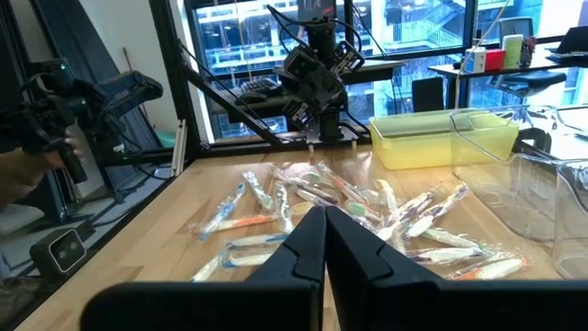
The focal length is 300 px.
How far is the spot at pixel [248, 17] from me, looking through this camera?
approx. 3.53 m
How far is the spot at pixel [110, 131] from me, looking through this camera?
approx. 0.79 m
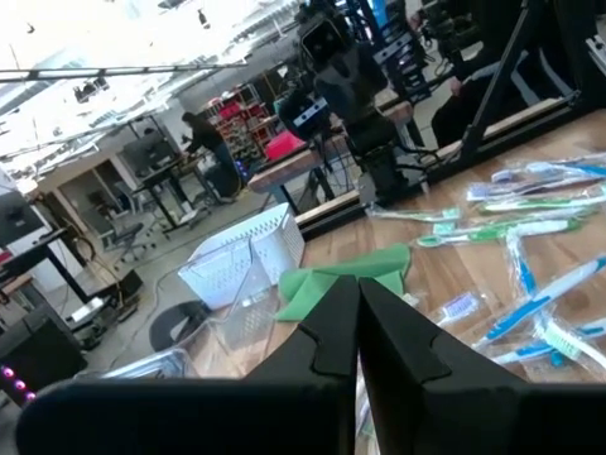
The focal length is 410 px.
How far is the spot at pixel [376, 406] from me, looking through this camera?
approx. 0.08 m
How far is the spot at pixel [419, 372] from me, looking through this camera?
approx. 0.06 m
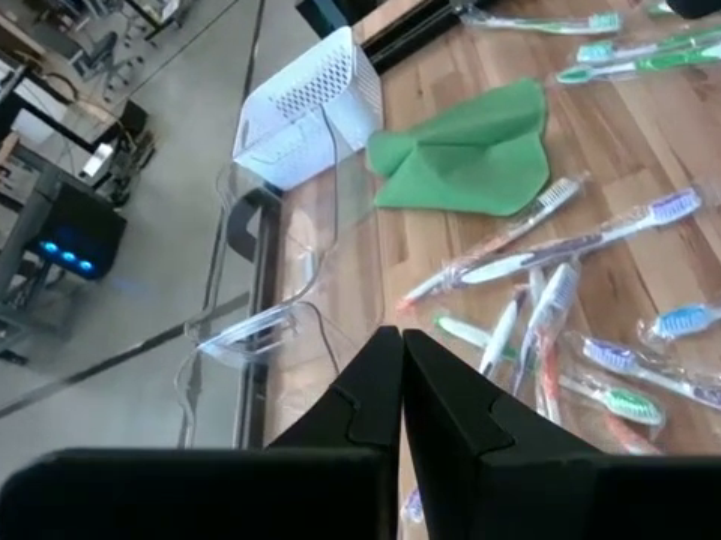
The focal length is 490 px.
How far is the spot at pixel [123, 170] from me, looking through this camera?
approx. 4.14 m
How far is the spot at pixel [59, 455] from me, looking through this camera?
approx. 0.04 m
